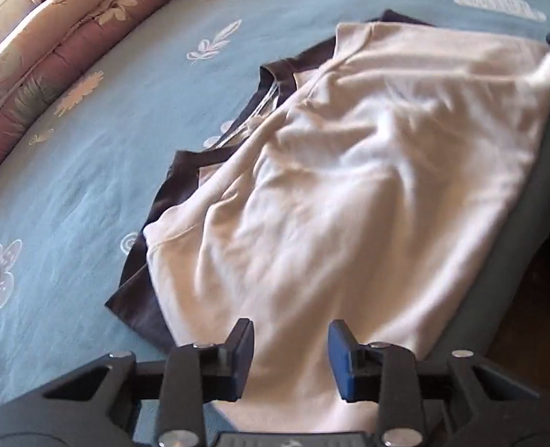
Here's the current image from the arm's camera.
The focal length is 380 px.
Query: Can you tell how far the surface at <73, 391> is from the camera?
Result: approx. 7.6 cm
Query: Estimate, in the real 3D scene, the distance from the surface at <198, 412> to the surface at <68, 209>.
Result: approx. 50.8 cm
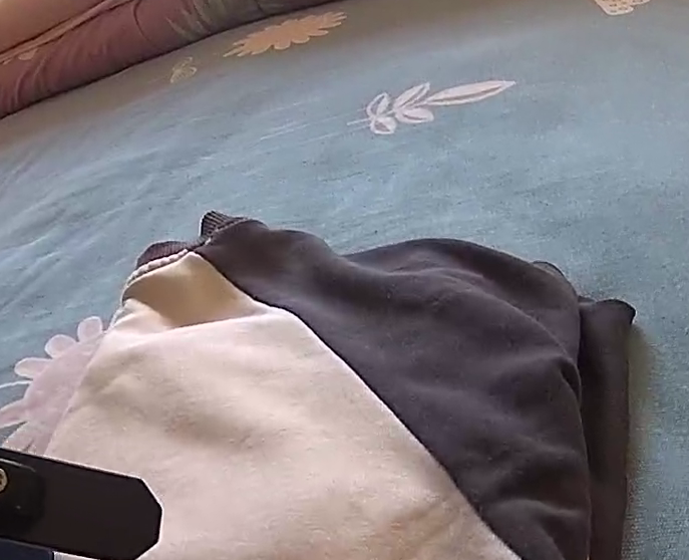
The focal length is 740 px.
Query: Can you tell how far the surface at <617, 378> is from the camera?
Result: approx. 26.0 cm
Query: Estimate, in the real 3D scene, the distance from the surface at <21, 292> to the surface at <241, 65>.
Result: approx. 41.1 cm
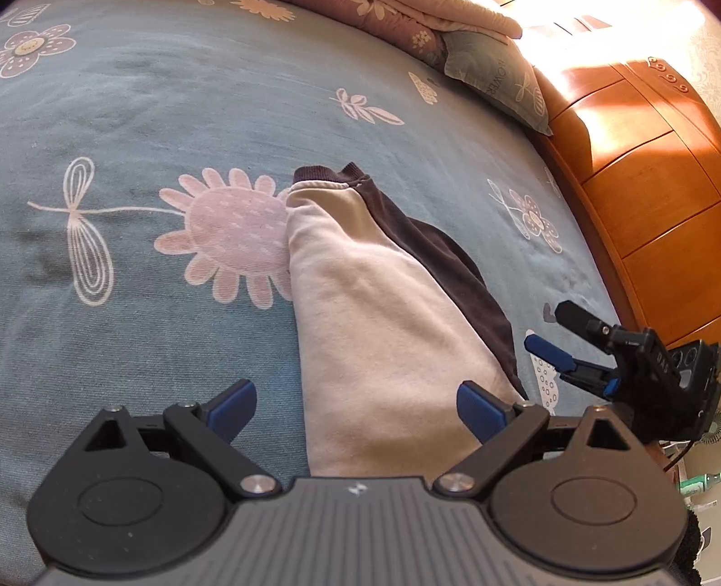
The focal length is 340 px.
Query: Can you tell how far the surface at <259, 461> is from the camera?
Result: approx. 18.9 cm
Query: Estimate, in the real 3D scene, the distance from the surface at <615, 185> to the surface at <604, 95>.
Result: approx. 34.6 cm
